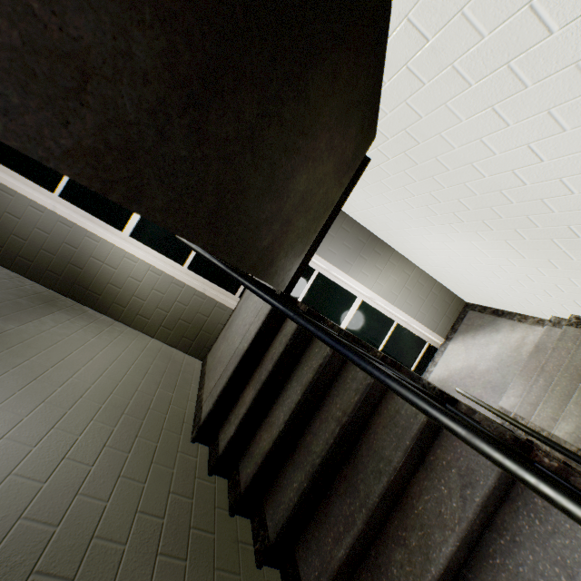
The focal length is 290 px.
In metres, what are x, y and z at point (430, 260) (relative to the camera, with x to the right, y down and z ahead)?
(2.07, -0.45, 4.29)

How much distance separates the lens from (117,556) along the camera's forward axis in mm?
1410

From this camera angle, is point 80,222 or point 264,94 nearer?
point 264,94

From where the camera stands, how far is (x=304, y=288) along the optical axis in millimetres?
4648

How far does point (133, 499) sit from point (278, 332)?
145 cm

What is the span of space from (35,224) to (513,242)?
17.2 ft

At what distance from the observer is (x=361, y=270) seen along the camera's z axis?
4.64 m

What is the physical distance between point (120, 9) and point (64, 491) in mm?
2089

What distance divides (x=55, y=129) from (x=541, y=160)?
2.36 m

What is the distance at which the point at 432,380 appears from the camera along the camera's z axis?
496 cm

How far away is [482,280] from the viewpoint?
391cm

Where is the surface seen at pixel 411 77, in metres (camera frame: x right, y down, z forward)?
(0.72, -1.27, 1.73)

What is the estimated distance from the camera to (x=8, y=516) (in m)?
1.32

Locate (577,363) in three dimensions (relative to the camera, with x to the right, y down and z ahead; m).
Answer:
(2.93, 0.75, 2.96)

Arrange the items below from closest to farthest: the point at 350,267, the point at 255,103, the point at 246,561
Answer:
the point at 255,103 < the point at 246,561 < the point at 350,267

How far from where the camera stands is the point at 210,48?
0.71 m

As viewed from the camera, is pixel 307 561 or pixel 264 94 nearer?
pixel 264 94

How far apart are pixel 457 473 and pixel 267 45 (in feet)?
6.30

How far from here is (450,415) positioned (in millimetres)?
827

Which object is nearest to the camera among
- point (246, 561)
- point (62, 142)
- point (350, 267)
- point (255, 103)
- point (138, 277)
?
point (62, 142)

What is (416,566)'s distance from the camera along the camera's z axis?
1355 mm

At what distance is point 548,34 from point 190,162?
1.57 metres
